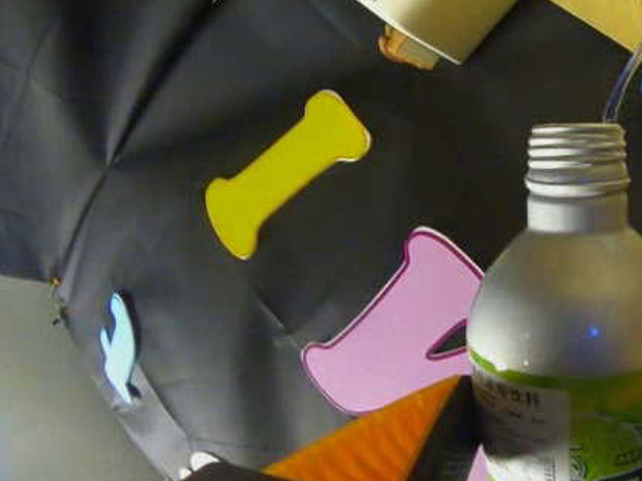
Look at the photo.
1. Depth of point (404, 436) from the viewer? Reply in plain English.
About 114 mm.
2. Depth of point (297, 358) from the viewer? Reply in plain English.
About 626 mm.
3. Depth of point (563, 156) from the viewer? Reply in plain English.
About 100 mm.
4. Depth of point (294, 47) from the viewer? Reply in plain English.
About 697 mm.
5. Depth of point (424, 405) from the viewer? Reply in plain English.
About 126 mm.
